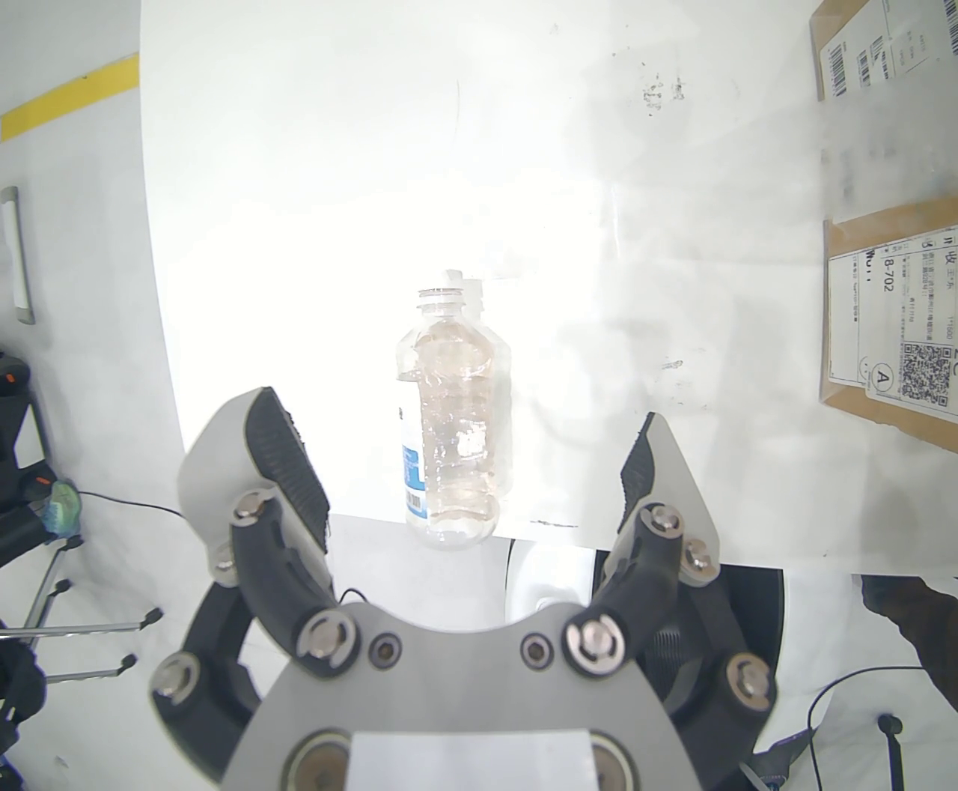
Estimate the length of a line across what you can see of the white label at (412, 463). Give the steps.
Real span ≈ 8.9 cm
Opposite edges: (408, 381), (416, 517)
Apparent span = sqrt((416 - 408)^2 + (517 - 381)^2) = 136 px
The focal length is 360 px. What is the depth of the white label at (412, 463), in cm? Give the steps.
Depth = focal length * real span / apparent span = 360 * 8.9 / 136 = 23.6 cm
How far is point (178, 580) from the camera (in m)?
1.30
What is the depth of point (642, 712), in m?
0.05
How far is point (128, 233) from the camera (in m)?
1.02
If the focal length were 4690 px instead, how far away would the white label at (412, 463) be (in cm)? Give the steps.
Depth = focal length * real span / apparent span = 4690 * 8.9 / 136 = 306.9 cm
